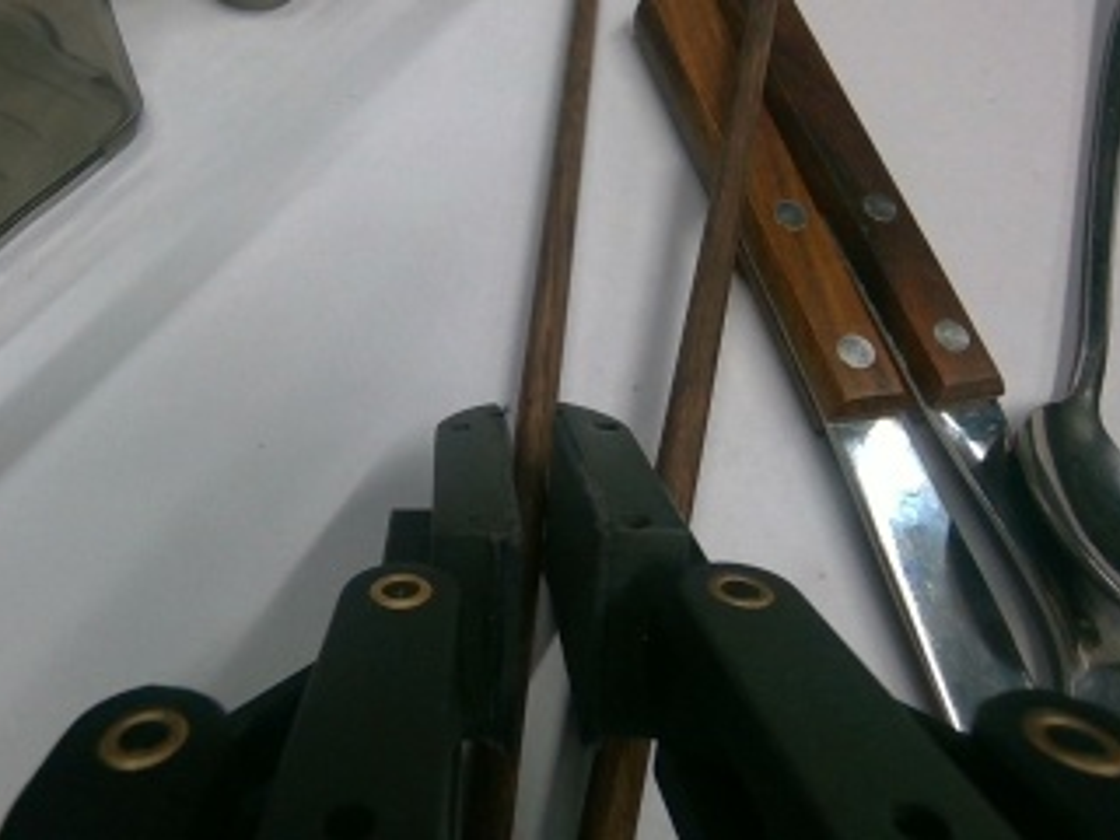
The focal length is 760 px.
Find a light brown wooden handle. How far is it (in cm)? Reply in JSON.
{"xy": [901, 271], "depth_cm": 12.7}
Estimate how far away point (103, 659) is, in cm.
10.1
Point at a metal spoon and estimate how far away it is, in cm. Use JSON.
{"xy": [1111, 523], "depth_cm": 10.6}
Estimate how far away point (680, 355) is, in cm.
12.5
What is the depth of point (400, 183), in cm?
13.9
